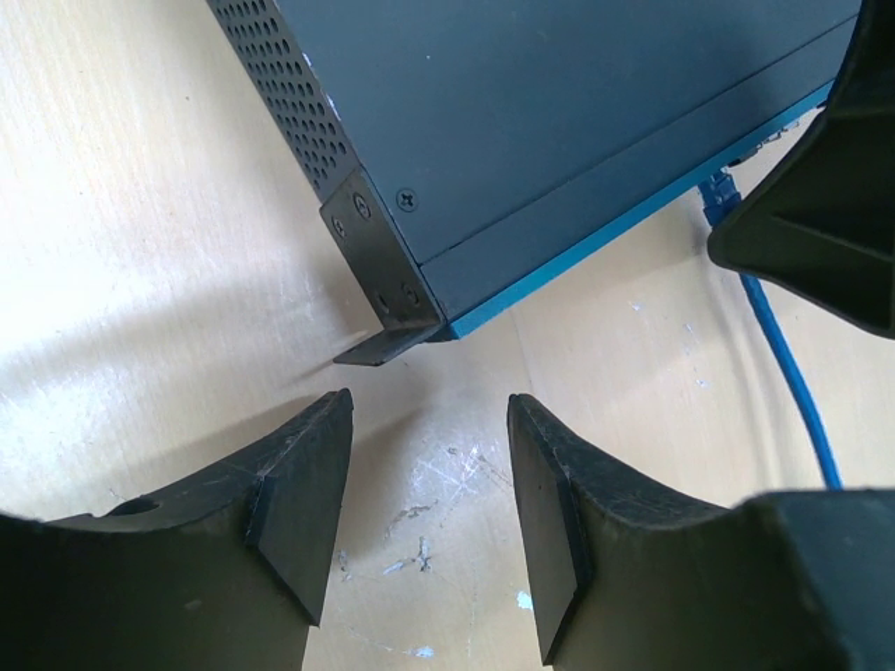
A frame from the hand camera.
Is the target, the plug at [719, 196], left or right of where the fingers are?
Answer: Right.
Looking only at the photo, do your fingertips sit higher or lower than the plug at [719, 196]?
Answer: Lower.
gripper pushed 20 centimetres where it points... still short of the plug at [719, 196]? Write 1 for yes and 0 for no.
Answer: 0
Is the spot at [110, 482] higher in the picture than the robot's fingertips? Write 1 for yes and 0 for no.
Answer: 0.
